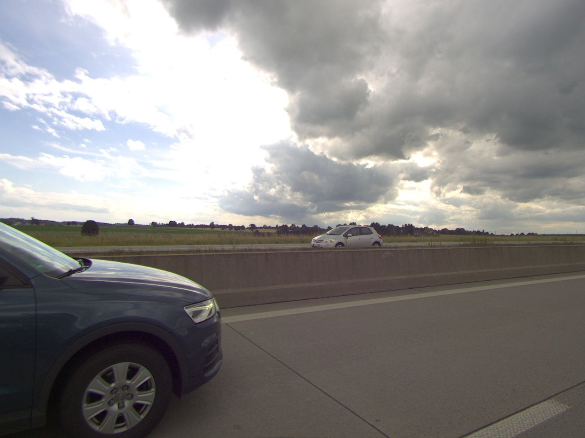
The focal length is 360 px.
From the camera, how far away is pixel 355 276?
780 centimetres

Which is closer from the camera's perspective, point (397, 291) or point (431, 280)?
point (397, 291)

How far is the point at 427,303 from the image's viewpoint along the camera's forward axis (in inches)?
263

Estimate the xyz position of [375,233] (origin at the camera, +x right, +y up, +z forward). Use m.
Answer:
(4.83, -0.79, 20.17)

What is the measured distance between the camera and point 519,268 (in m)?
11.2

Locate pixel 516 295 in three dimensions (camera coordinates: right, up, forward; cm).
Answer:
(489, -159, 776)

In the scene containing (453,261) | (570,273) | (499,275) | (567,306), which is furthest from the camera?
(570,273)

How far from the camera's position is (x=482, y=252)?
10.5 metres

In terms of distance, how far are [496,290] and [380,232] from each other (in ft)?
39.6

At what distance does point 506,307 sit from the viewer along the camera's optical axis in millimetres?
6525

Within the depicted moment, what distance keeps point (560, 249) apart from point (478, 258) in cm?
497

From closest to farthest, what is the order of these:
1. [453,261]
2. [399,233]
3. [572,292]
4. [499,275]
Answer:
[572,292] < [453,261] < [499,275] < [399,233]

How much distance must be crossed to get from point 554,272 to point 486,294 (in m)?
5.93

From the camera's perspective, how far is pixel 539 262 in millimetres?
11960

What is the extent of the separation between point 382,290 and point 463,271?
332cm

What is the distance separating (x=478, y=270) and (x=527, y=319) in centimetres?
460

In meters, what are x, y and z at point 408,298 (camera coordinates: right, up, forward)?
(2.34, -1.50, 7.07)

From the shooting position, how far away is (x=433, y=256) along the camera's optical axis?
30.4 feet

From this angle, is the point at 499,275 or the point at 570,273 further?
the point at 570,273

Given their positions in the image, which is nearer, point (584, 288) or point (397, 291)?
point (397, 291)

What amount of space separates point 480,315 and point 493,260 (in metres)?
5.50

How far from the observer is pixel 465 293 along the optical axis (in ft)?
25.4

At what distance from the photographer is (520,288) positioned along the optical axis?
8.61 meters
